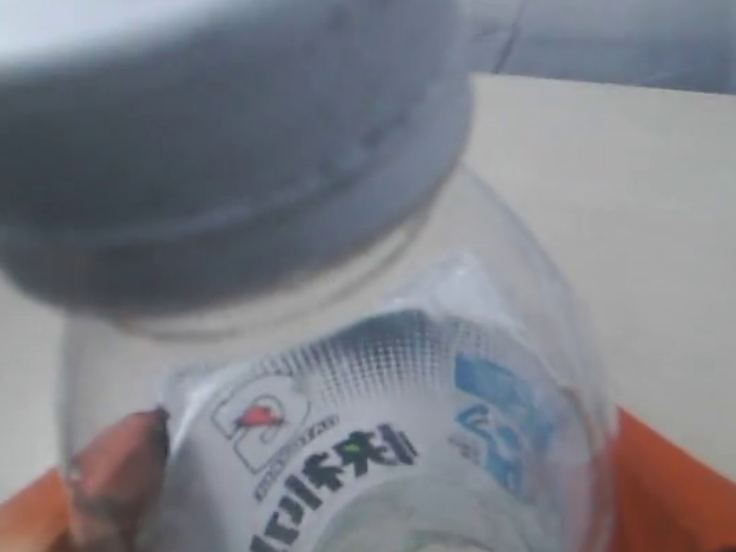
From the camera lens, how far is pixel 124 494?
9.8 cm

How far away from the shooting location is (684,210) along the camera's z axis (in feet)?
1.738

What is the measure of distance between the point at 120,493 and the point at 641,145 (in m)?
0.583

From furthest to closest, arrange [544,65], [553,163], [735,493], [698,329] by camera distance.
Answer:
[544,65]
[553,163]
[698,329]
[735,493]

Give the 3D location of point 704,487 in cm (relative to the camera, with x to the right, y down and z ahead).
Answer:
(4.0, 2.5, 8.3)

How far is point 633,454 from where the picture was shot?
9.2cm

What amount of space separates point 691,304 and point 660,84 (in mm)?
289

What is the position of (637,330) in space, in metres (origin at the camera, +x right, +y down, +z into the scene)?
(0.182, 0.037, 0.465)

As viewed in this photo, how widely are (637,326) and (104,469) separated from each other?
0.433 m

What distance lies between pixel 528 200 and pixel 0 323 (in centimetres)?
48.5

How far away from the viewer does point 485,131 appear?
2.164ft

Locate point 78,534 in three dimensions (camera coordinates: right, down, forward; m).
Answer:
(-0.035, 0.032, 0.084)

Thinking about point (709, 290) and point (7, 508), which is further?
point (709, 290)

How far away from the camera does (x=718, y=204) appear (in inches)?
20.66

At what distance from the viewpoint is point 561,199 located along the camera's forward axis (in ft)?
1.868

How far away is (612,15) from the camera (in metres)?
0.639

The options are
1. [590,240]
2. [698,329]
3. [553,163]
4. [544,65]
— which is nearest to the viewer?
[698,329]

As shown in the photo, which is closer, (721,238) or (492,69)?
(721,238)

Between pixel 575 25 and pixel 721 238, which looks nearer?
pixel 721 238

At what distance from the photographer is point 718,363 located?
1.428 feet

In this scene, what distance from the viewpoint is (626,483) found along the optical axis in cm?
9.3

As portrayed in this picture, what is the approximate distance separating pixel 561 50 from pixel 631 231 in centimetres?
25.4
